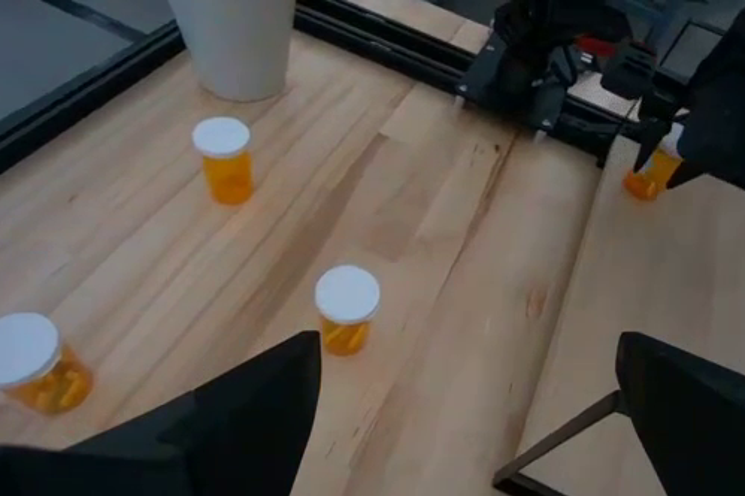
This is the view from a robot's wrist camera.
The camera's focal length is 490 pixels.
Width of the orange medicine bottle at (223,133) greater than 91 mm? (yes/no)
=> no
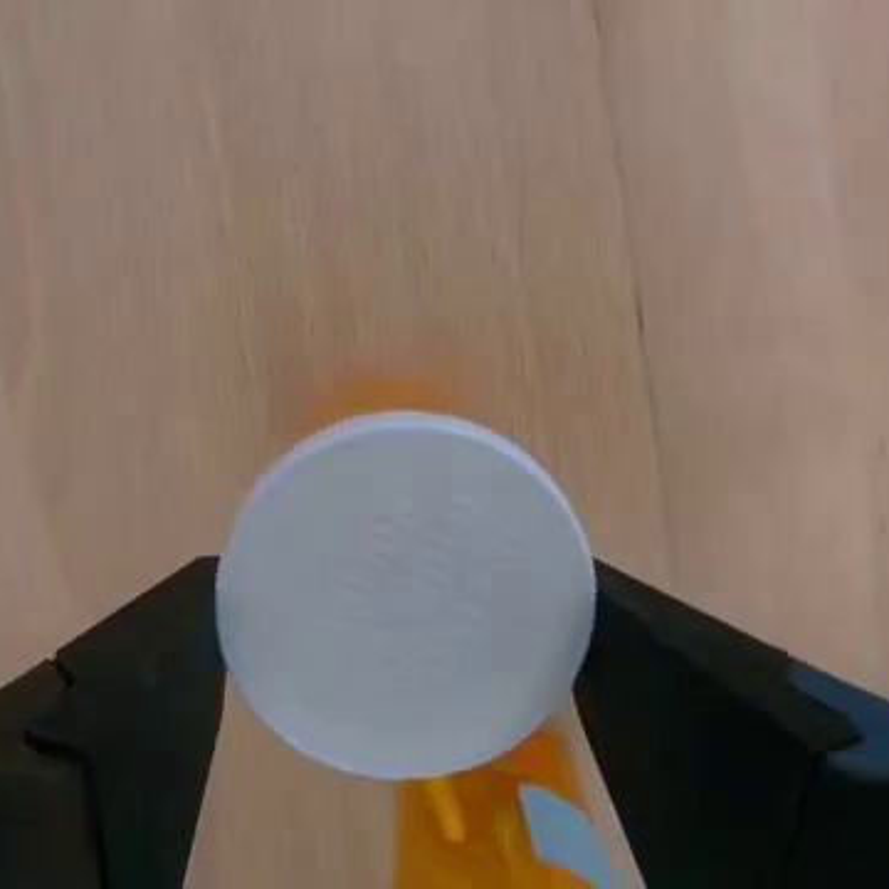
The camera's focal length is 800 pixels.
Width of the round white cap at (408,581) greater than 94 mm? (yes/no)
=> no
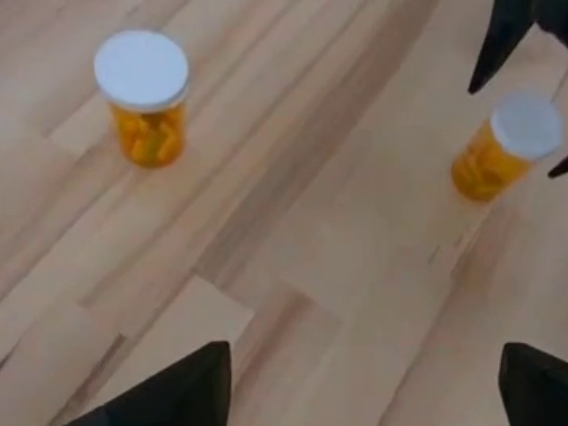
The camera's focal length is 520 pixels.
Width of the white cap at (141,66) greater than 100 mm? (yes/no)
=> no
